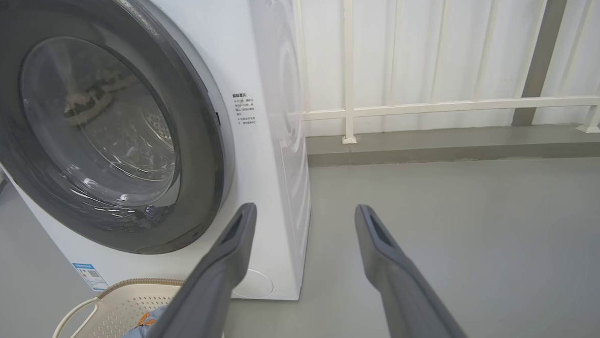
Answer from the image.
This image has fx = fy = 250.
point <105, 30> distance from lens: 11.8 in.
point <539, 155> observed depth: 41.0 in.
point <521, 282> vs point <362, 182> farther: Point <362, 182>.
